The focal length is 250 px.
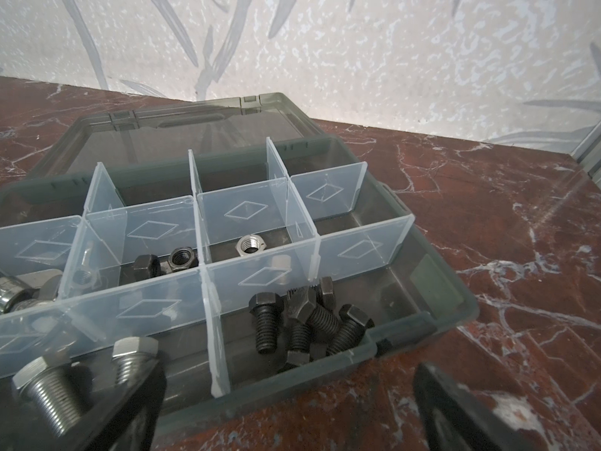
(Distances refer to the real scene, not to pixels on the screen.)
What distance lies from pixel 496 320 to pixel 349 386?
0.412 feet

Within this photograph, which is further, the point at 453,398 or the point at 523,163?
the point at 523,163

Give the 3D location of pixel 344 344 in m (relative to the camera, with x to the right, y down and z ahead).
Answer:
(0.027, 0.071, 0.163)

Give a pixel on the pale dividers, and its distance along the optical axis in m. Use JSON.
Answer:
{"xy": [259, 273], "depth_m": 0.164}

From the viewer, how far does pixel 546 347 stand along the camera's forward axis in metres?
0.189

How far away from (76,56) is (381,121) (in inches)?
22.19

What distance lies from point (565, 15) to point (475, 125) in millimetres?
130

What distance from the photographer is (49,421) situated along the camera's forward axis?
124 mm

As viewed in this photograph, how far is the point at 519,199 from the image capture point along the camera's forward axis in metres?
0.298

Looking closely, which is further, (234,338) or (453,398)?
(234,338)

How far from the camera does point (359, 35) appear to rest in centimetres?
35.7

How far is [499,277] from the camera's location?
0.226 m

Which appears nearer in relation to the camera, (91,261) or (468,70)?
(91,261)

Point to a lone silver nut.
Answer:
[249,246]

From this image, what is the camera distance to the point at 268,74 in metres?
0.410

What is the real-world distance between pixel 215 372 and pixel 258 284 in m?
0.066

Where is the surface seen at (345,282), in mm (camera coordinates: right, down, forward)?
(36, 44, 210)

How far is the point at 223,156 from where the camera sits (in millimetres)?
241

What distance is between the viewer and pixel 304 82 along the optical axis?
16.09 inches
